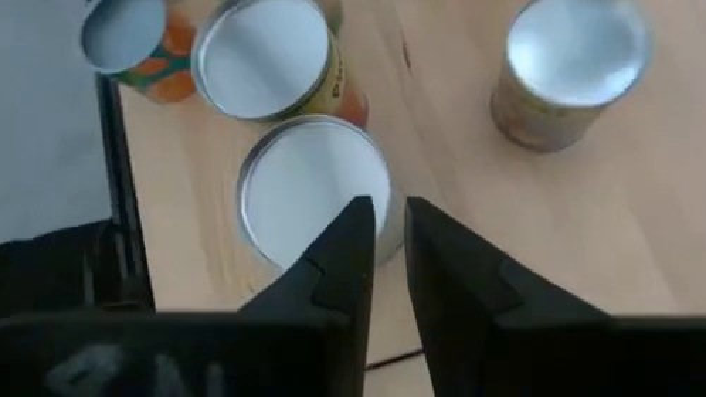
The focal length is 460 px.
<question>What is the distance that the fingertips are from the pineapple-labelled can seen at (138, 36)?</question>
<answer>The pineapple-labelled can seen at (138, 36) is 24.0 centimeters away.</answer>
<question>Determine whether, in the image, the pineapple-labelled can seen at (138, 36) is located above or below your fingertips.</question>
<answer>The pineapple-labelled can seen at (138, 36) appears above the fingertips in the image.</answer>
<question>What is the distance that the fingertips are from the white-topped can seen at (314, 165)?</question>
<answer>The white-topped can seen at (314, 165) is 9.1 centimeters away.</answer>
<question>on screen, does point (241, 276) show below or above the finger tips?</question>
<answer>In the image, point (241, 276) is below the finger tips.</answer>
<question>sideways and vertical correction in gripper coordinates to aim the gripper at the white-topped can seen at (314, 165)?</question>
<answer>The sideways and vertical offset from the gripper's axis to the white-topped can seen at (314, 165) is 2.6 centimeters left and 2.3 centimeters down.</answer>
